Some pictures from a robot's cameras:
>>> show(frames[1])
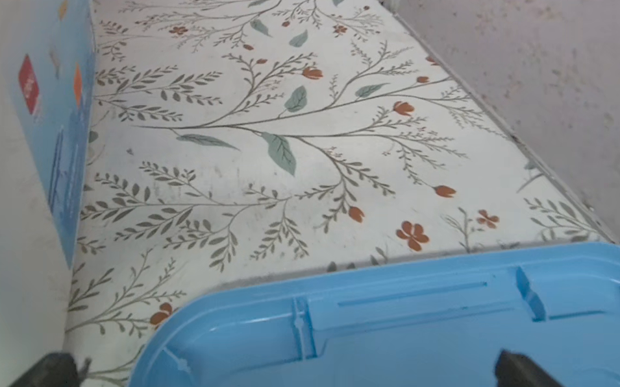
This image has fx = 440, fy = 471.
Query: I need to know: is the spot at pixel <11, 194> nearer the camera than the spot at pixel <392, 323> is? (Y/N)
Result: Y.
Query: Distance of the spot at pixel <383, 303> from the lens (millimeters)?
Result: About 207 mm.
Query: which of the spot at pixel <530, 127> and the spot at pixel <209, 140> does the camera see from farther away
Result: The spot at pixel <530, 127>.
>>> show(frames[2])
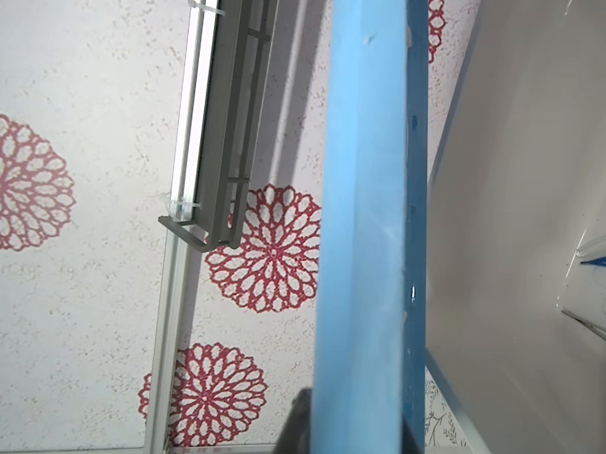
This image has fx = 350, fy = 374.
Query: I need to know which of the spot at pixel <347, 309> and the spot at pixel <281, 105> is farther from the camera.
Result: The spot at pixel <281, 105>.
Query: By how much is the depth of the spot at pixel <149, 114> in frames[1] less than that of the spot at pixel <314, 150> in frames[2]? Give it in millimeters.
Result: 252 mm.
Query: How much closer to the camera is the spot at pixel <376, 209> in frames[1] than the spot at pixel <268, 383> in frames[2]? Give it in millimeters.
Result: 418 mm.
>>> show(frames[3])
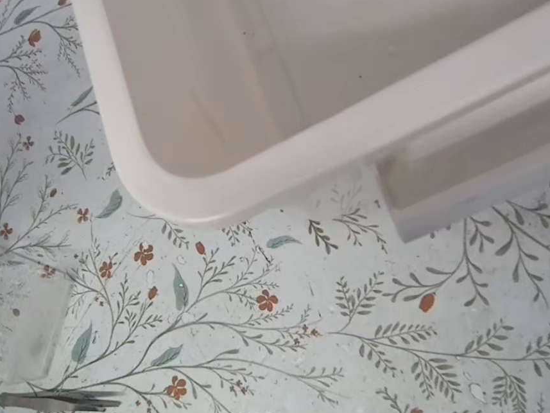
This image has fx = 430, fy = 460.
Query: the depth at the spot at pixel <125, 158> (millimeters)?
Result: About 137 mm.
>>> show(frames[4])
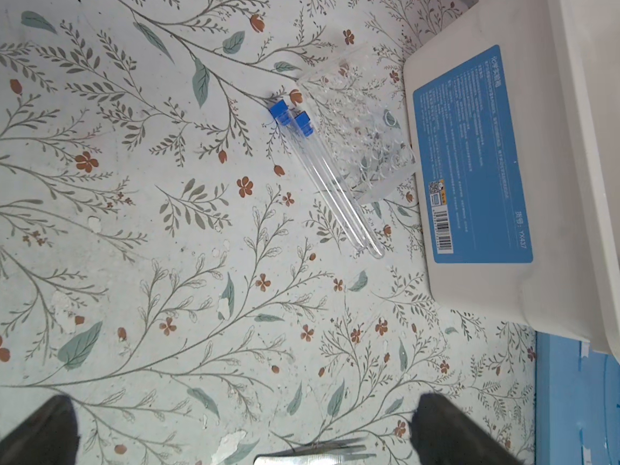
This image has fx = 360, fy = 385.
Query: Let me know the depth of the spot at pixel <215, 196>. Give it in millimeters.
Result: About 293 mm.
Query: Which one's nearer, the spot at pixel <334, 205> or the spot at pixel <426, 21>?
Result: The spot at pixel <334, 205>.
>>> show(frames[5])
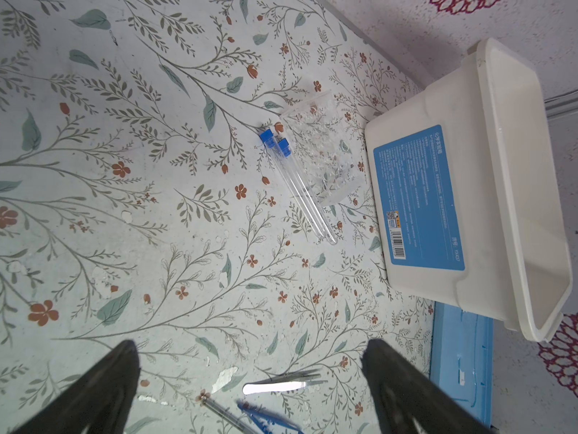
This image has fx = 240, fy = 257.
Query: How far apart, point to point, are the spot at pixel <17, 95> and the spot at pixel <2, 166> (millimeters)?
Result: About 57 mm.
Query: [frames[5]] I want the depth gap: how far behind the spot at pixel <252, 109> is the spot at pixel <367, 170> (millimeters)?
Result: About 137 mm.
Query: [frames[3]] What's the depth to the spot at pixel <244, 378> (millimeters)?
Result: About 285 mm.
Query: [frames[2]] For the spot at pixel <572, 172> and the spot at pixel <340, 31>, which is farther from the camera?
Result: The spot at pixel <572, 172>.
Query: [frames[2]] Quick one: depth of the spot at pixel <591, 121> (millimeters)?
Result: About 280 mm.
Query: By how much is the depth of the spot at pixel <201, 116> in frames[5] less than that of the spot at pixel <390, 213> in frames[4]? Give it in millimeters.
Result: 154 mm.
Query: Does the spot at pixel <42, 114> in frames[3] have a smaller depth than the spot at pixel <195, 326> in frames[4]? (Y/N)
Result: N.
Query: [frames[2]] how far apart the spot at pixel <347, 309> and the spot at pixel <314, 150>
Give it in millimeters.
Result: About 490 mm.
